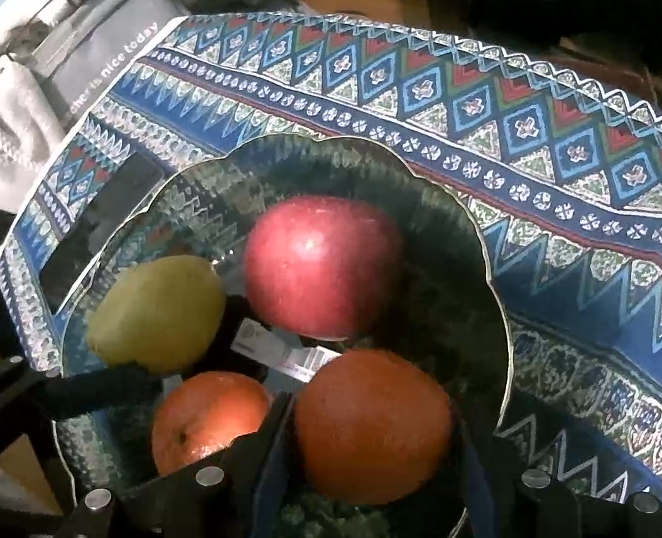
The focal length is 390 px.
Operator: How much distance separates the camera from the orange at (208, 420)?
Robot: 14.2 cm
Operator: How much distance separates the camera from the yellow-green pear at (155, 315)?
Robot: 17.8 cm
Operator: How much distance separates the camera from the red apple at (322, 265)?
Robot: 14.8 cm
